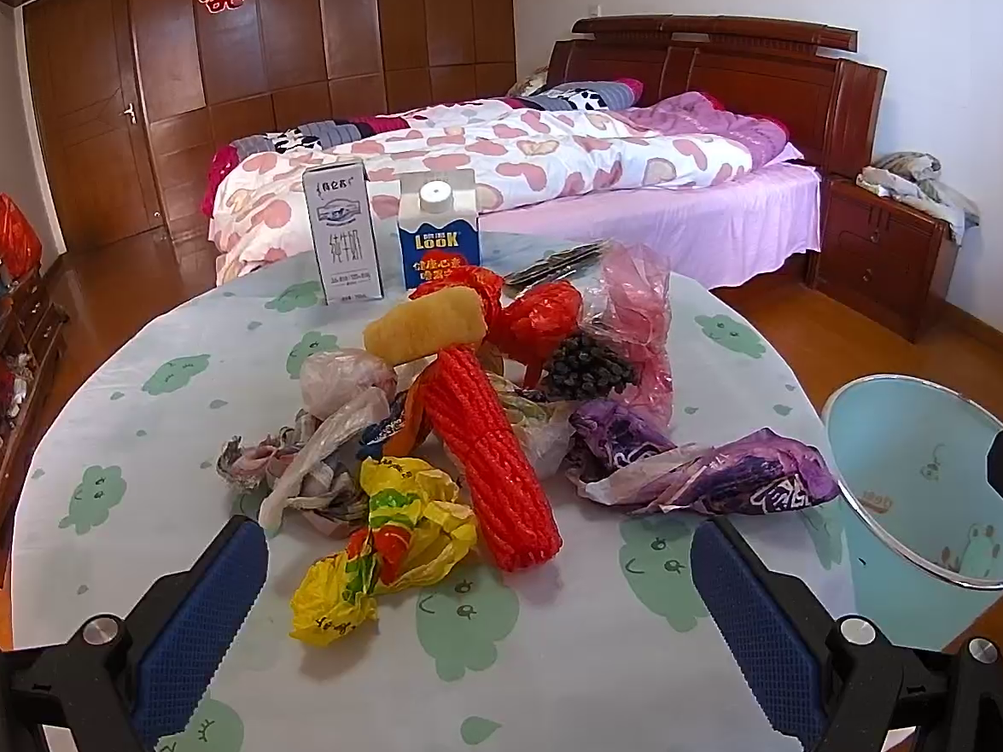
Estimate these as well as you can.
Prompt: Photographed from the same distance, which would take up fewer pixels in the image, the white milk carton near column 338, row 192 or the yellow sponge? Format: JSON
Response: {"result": "the yellow sponge"}

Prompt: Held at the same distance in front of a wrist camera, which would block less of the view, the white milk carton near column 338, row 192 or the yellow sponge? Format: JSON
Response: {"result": "the yellow sponge"}

